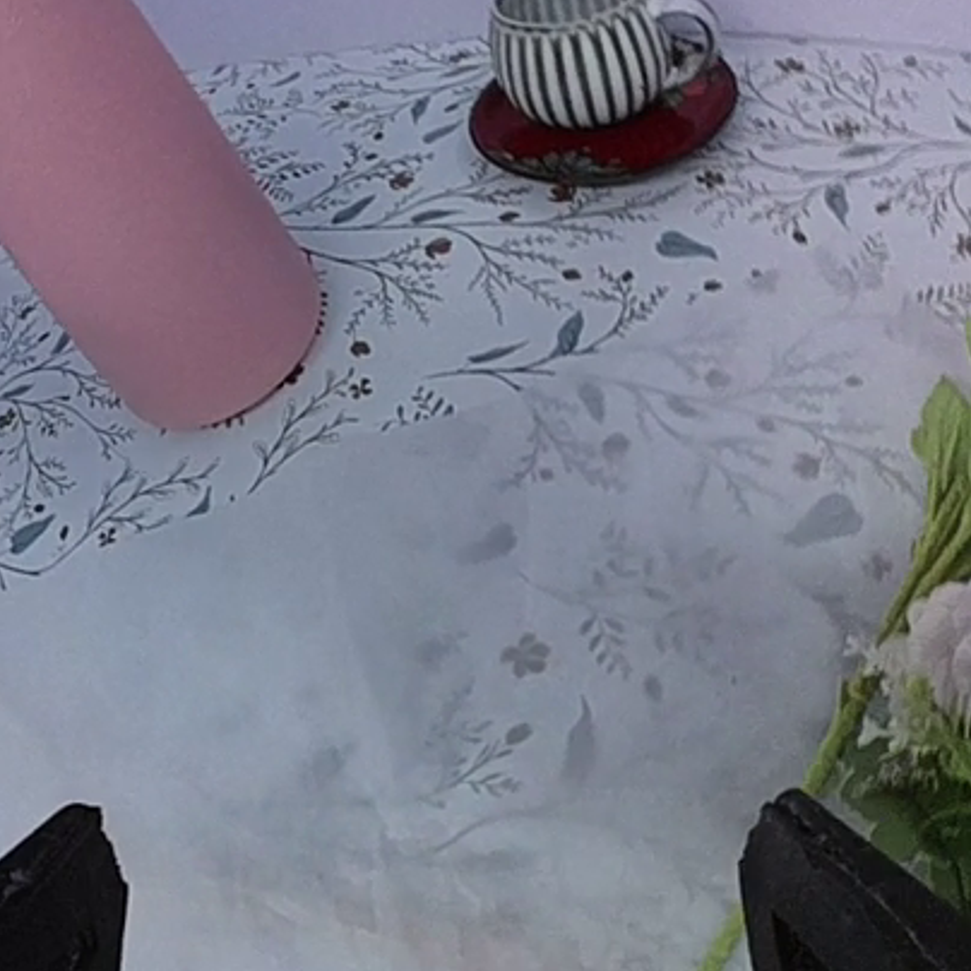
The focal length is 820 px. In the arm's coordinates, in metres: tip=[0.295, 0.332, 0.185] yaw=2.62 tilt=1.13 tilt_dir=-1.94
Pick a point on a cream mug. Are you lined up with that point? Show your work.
Cream mug: at (580, 46)
Spot straight below the gripper: (608, 918)
Gap right in the picture ≈ 0.058 m (measured in the arm's xy plane; from this camera angle, the point appears left of the landing spot)
Gap up in the picture ≈ 0.374 m
Picture right, in the arm's axes = (cos(yaw), sin(yaw)) = (cos(2.62), sin(2.62)) = (-0.867, 0.498)
Picture up, in the arm's axes = (-sin(yaw), cos(yaw)) = (-0.498, -0.867)
Move = gap right * picture right + gap up * picture up = 0.058 * (-0.867, 0.498) + 0.374 * (-0.498, -0.867) = (-0.237, -0.295) m
New position = tip + move = (0.295, 0.332) + (-0.237, -0.295) = (0.058, 0.037) m
Length of the move = sqrt((-0.237)^2 + (-0.295)^2) = 0.378 m
Lined up (within 0.02 m)? 0.378 >= 0.02, so no
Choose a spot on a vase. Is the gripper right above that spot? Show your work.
Vase: at (63, 114)
Spot straight below the gripper: (608, 918)
Gap right in the picture ≈ -0.133 m
Gap up in the picture ≈ 0.245 m
Picture right, in the arm's axes = (cos(yaw), sin(yaw)) = (cos(2.62), sin(2.62)) = (-0.867, 0.498)
Picture up, in the arm's axes = (-sin(yaw), cos(yaw)) = (-0.498, -0.867)
Move = gap right * picture right + gap up * picture up = -0.133 * (-0.867, 0.498) + 0.245 * (-0.498, -0.867) = (-0.007, -0.279) m
New position = tip + move = (0.295, 0.332) + (-0.007, -0.279) = (0.288, 0.053) m
Length of the move = sqrt((-0.007)^2 + (-0.279)^2) = 0.279 m
Lined up (within 0.02 m)? 0.279 >= 0.02, so no
